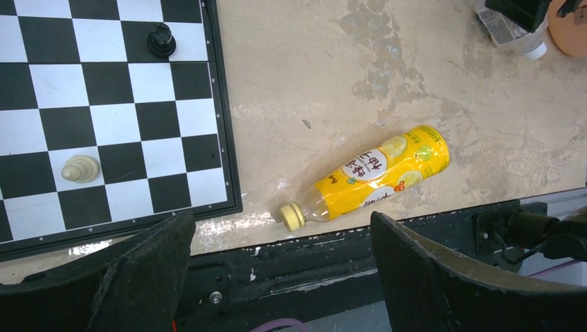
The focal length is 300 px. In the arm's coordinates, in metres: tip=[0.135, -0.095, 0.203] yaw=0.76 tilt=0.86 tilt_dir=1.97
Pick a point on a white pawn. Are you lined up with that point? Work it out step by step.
White pawn: pixel (80, 168)
Spot straight below the gripper: (224, 182)
Gap right in the picture ≈ -0.119 m
Gap up in the picture ≈ 0.018 m
Picture right, in the arm's axes = (cos(yaw), sin(yaw)) = (cos(0.76), sin(0.76)) = (0.725, 0.689)
Picture up, in the arm's axes = (-sin(yaw), cos(yaw)) = (-0.689, 0.725)
Move = gap right × picture right + gap up × picture up = -0.119 × (0.725, 0.689) + 0.018 × (-0.689, 0.725) = (-0.099, -0.069) m
Goal = tip + move = (0.135, -0.095) + (-0.099, -0.069) = (0.036, -0.164) m
Length of the move = √((-0.099)² + (-0.069)²) = 0.121 m
Lined up (within 0.02 m)? 0.121 ≥ 0.02, so no
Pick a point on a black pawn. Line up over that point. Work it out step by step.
Black pawn: pixel (160, 40)
Spot straight below the gripper: (224, 182)
Gap right in the picture ≈ -0.058 m
Gap up in the picture ≈ 0.124 m
Picture right, in the arm's axes = (cos(yaw), sin(yaw)) = (cos(0.76), sin(0.76)) = (0.725, 0.689)
Picture up, in the arm's axes = (-sin(yaw), cos(yaw)) = (-0.689, 0.725)
Move = gap right × picture right + gap up × picture up = -0.058 × (0.725, 0.689) + 0.124 × (-0.689, 0.725) = (-0.127, 0.050) m
Goal = tip + move = (0.135, -0.095) + (-0.127, 0.050) = (0.008, -0.045) m
Length of the move = √((-0.127)² + 0.050²) = 0.136 m
Lined up before the move (within 0.02 m)? 0.136 ≥ 0.02, so no
